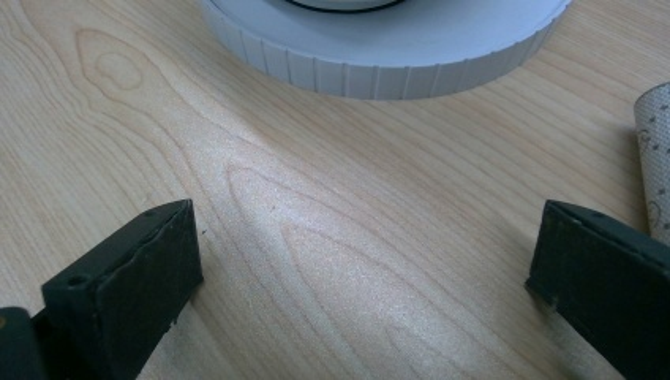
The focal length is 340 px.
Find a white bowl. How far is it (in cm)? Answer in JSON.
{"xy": [380, 54], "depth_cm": 11.4}
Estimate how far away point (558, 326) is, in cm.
8.8
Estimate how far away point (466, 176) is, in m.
0.108
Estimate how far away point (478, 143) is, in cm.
11.4
